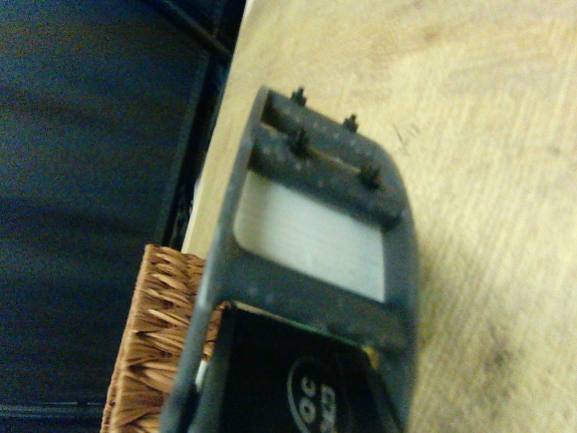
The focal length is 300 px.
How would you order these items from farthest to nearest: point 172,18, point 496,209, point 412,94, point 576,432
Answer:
point 172,18
point 412,94
point 496,209
point 576,432

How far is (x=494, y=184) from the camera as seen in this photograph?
0.091 m

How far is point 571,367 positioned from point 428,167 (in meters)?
0.067

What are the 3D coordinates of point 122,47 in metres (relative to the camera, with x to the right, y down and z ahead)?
(-0.311, -0.315, 0.514)

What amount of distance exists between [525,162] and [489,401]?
0.209ft

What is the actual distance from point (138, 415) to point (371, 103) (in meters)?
0.180

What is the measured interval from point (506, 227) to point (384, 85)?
3.46 inches

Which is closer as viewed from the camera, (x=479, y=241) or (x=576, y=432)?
(x=576, y=432)

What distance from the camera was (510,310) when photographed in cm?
8.1

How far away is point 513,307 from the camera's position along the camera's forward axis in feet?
0.264

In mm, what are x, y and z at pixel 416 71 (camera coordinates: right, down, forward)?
(54, -62, 127)

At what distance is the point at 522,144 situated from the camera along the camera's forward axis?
87 millimetres

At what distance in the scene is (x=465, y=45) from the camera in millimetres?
110

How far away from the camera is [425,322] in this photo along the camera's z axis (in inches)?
3.98

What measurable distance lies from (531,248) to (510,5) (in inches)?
3.17

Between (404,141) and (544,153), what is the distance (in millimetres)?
48

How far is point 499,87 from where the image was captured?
0.096 m

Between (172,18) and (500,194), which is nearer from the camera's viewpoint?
(500,194)

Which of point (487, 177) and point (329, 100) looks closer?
point (487, 177)

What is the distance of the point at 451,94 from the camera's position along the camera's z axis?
0.110 metres

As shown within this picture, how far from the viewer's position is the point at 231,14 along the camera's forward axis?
0.570 metres

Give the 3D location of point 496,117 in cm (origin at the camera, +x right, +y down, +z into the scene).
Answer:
(6.4, -3.1, 9.5)

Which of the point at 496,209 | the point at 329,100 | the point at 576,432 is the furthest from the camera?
the point at 329,100
